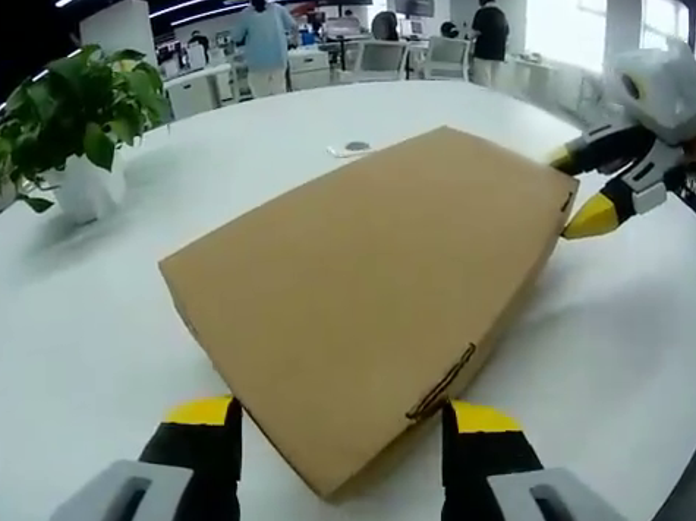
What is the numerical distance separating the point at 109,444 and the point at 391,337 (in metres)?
0.234

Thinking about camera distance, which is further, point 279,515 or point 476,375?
point 476,375

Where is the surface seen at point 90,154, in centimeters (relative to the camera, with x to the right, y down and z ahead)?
(-33.8, -14.0, 28.2)

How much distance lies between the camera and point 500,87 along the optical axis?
2900mm

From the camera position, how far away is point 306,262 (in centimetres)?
13.6

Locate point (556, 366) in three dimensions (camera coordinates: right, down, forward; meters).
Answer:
(0.160, 0.082, 0.188)

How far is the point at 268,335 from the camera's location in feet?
0.363

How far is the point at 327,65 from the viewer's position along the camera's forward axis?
2520mm

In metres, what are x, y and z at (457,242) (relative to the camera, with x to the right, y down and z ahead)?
(0.054, -0.009, 0.145)

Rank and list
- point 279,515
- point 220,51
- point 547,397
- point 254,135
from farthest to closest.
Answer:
point 220,51 → point 254,135 → point 547,397 → point 279,515

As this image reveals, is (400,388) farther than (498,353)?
No

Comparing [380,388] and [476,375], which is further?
[476,375]

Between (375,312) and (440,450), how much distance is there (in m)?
0.115

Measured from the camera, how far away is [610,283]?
0.791 feet

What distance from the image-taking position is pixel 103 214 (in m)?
0.405

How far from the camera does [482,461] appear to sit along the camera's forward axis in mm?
65

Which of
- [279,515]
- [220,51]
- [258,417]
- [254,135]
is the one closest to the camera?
[258,417]

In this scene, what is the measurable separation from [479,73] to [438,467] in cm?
363.1

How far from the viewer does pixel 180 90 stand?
7.490 feet

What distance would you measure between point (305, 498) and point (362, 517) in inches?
1.39

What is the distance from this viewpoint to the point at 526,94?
351.4cm

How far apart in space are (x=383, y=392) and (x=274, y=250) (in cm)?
8.2

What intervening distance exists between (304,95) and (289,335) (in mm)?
896
